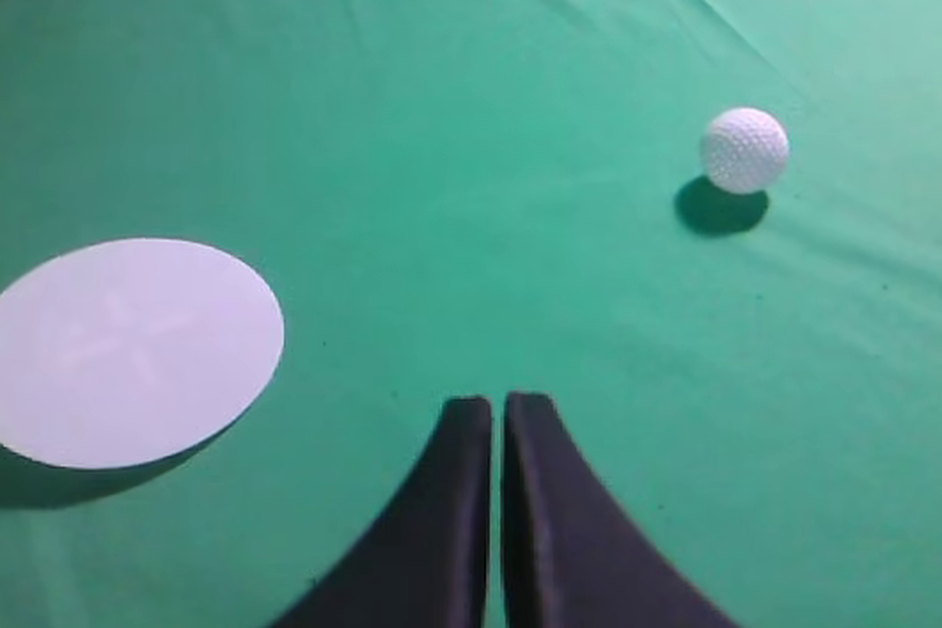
3D dist the ball at (744, 151) to the round white plate at (128, 346) - 27 centimetres
the ball at (744, 151) distance from viewpoint - 39 centimetres
the ball at (744, 151) est. width - 4 centimetres
camera depth of the round white plate at (128, 346) - 35 centimetres
